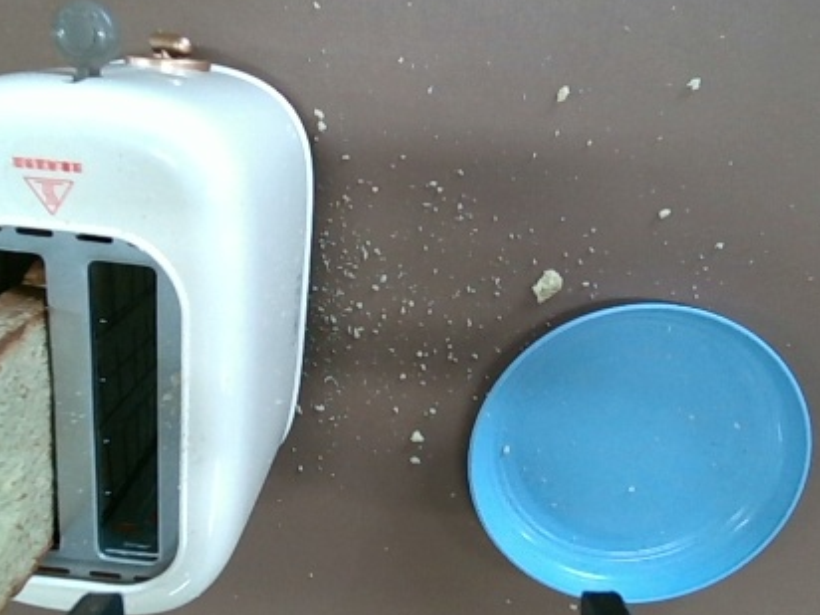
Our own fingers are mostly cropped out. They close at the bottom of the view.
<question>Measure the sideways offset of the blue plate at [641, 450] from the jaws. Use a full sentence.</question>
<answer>The lateral shift required before the jaws line up with the blue plate at [641, 450] is 15.4 cm right.</answer>
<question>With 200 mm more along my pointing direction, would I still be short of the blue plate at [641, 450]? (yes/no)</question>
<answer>yes</answer>
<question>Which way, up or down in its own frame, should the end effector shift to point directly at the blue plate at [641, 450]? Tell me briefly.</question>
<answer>It's down in the gripper's frame.</answer>
